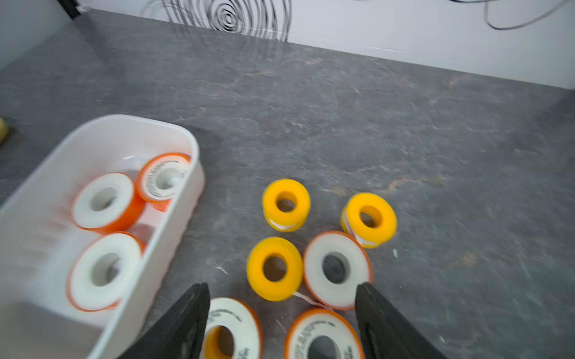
Give the depth of the box at (186, 186) relative to the camera. [metres] Answer: 0.216 metres.
Now find how far pixel (491, 67) is from the box at (186, 186). [metres] Answer: 0.607 metres.
nearer the camera? pixel (347, 169) or pixel (491, 67) Answer: Pixel (347, 169).
